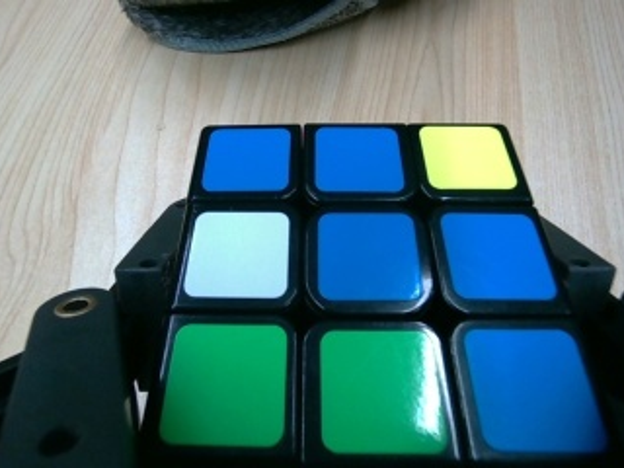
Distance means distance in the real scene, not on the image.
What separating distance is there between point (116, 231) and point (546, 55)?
0.199 meters

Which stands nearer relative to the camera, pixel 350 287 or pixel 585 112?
pixel 350 287

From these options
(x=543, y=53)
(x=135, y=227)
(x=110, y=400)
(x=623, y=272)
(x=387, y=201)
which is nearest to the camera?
(x=110, y=400)

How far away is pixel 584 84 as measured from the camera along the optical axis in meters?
0.178

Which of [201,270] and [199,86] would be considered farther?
[199,86]

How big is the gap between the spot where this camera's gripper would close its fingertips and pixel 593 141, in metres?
0.121

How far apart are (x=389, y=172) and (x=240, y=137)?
3.1cm

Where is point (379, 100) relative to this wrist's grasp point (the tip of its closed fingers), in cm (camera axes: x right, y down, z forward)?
(1.8, -6.4, 7.0)

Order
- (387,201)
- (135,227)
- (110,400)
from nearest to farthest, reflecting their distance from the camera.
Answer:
(110,400), (387,201), (135,227)

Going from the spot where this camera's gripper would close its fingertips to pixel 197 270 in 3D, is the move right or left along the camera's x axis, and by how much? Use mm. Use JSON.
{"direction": "left", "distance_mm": 30}

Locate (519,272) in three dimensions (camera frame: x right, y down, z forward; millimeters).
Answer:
(34, 6, 69)

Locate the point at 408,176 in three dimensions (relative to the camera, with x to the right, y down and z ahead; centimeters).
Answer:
(1.8, -1.1, 8.0)

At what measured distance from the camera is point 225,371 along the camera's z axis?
2.42 inches

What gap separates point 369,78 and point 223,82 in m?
0.067

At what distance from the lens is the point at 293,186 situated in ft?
0.263

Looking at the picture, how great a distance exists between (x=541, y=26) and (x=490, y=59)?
3.4 cm

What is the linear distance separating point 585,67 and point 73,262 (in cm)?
22.7

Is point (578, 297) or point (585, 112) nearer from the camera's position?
point (578, 297)

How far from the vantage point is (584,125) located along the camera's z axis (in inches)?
6.62

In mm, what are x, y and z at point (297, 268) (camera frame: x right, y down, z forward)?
(-2, 6, 71)

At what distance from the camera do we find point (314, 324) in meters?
0.069

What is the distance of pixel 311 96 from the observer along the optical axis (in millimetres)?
186

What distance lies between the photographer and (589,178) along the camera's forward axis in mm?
157

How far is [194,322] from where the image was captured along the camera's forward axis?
6.6 cm

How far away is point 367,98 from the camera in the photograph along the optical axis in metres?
0.183

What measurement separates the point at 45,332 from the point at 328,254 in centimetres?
4.6

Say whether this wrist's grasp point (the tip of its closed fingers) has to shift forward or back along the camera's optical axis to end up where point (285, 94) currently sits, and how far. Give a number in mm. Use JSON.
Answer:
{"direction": "forward", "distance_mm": 76}
